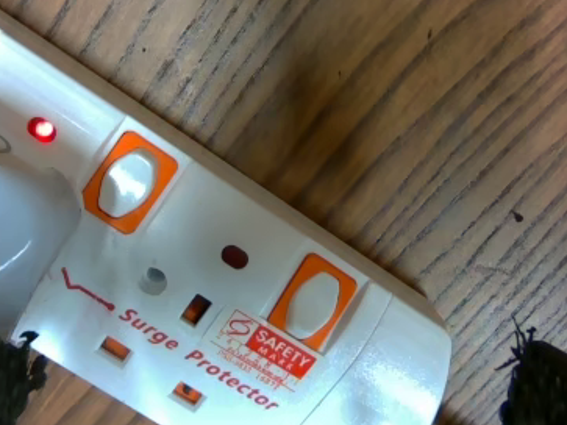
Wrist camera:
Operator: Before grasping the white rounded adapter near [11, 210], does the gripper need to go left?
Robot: yep
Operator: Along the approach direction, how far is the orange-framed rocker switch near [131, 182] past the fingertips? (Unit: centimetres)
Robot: Approximately 3.9 centimetres.
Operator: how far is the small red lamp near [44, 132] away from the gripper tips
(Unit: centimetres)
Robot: I estimate 7.5 centimetres.
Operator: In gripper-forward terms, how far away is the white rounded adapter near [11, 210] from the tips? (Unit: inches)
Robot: I'd say 0.5 inches.
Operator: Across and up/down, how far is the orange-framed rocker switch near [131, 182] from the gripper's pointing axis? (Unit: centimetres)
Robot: The alignment correction needed for the orange-framed rocker switch near [131, 182] in the gripper's frame is 3.4 centimetres to the left and 2.1 centimetres up.
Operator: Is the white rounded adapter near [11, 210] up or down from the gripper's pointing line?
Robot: To aim directly at the white rounded adapter near [11, 210], the end effector must shift, in its own frame, up.
